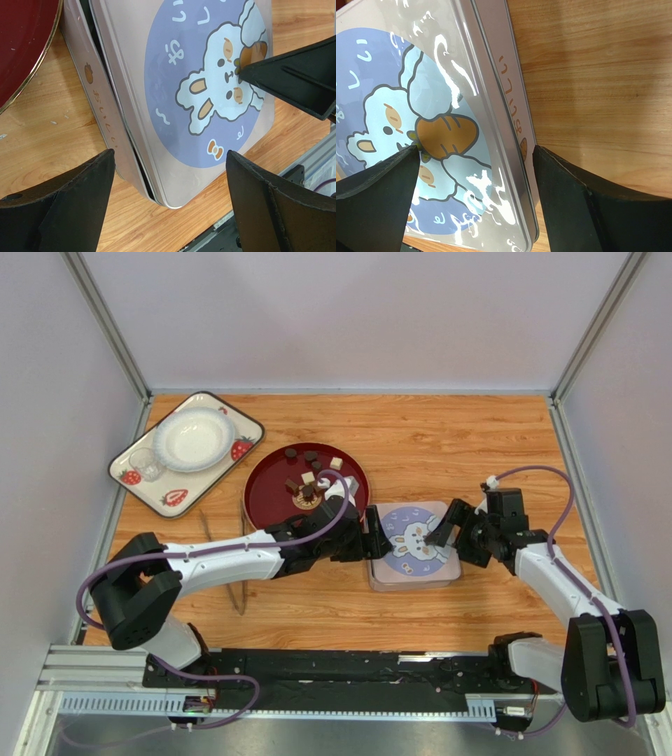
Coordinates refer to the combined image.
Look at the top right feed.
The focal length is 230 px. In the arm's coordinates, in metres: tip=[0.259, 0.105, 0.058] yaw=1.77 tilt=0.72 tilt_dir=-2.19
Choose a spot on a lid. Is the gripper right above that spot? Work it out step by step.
Lid: at (412, 105)
Going straight down, the gripper lands at: (474, 151)
Gap right in the image: about -0.030 m
Gap up in the image: about 0.033 m
Image right, in the arm's axes = (cos(yaw), sin(yaw)) = (cos(1.77), sin(1.77)) = (-0.198, 0.980)
Image up, in the arm's axes = (-sin(yaw), cos(yaw)) = (-0.980, -0.198)
Move = gap right * image right + gap up * image up = -0.030 * (-0.198, 0.980) + 0.033 * (-0.980, -0.198) = (-0.026, -0.036) m
New position = tip + move = (0.259, 0.105) + (-0.026, -0.036) = (0.233, 0.069) m
Distance to move = sqrt((-0.026)^2 + (-0.036)^2) = 0.044 m
Lined up (within 0.02 m)? 0.044 >= 0.02, so no
